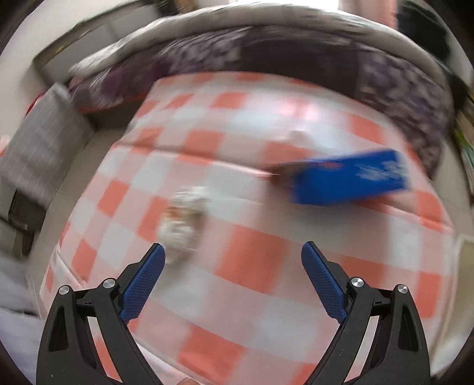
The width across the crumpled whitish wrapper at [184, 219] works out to 44 millimeters.
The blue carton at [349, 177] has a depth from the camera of 132 millimeters.
